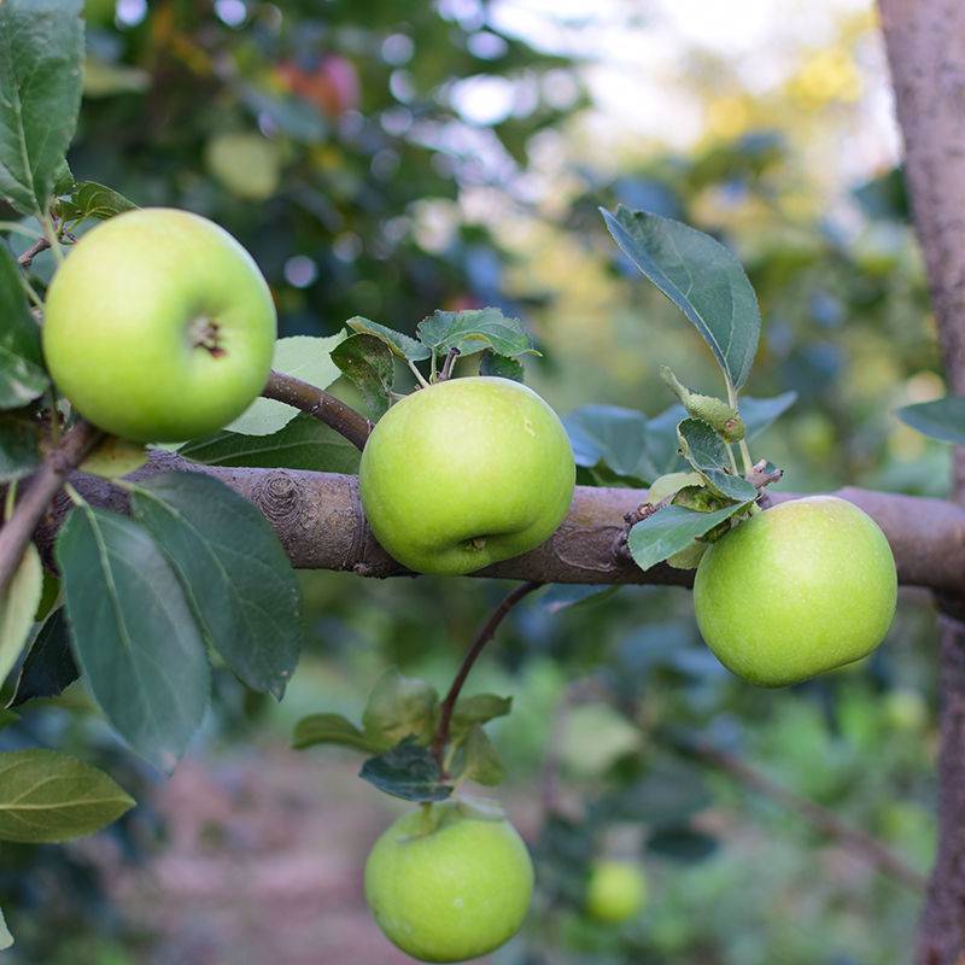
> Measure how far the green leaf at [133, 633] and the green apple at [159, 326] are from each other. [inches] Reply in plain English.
Taking depth into account, the green leaf at [133, 633] and the green apple at [159, 326] are 3.7in apart.
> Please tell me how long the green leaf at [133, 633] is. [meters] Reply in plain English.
The actual length of the green leaf at [133, 633] is close to 0.081m.
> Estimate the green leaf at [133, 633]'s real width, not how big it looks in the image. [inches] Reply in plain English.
The real-world width of the green leaf at [133, 633] is close to 1.5in.
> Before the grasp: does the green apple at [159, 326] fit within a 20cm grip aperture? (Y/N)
Y.
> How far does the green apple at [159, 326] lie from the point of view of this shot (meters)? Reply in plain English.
Looking through the camera, the green apple at [159, 326] is about 0.488m away.
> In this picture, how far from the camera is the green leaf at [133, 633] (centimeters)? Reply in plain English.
In camera coordinates, the green leaf at [133, 633] has a depth of 50.5cm.
